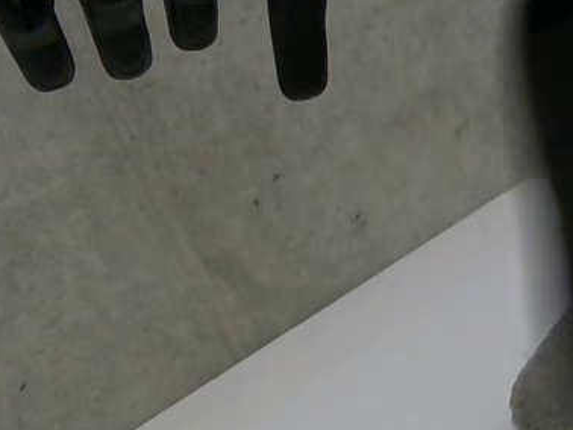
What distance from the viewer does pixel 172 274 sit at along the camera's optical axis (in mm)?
652

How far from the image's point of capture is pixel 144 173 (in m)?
0.647

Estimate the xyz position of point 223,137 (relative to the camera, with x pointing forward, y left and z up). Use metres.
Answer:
(0.685, 0.071, 0.087)

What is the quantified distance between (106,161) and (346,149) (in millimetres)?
288

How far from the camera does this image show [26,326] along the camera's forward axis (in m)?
0.591

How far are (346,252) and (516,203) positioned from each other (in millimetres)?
234

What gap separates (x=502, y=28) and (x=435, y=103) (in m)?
0.172

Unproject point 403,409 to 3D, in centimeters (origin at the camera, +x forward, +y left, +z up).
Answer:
(41.5, -8.4, -14.0)

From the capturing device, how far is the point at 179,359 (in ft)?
2.131

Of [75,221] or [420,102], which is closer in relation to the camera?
[75,221]

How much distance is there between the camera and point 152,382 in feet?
2.085

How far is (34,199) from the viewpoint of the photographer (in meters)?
0.601

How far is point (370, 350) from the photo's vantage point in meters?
0.536

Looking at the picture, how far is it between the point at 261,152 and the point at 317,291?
0.591 ft

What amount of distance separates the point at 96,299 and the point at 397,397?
13.32 inches

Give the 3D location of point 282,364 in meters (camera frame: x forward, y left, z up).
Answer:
(0.603, 0.004, -0.154)

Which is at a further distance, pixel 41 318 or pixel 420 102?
pixel 420 102

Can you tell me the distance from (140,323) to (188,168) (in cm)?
17.6

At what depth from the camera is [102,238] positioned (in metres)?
0.625

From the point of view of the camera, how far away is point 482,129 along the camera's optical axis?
84.1 centimetres
